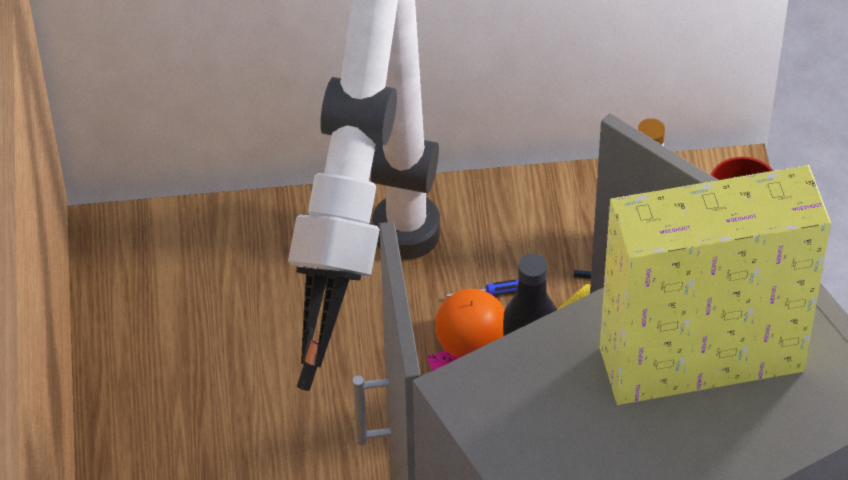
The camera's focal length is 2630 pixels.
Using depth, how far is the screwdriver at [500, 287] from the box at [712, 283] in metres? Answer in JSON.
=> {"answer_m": 0.85}
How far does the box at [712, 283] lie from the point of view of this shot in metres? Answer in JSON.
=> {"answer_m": 2.19}
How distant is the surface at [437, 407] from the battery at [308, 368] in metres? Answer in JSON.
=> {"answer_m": 0.38}
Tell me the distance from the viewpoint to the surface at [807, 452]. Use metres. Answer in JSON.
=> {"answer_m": 2.27}
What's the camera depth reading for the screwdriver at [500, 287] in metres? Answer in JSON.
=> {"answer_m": 3.02}
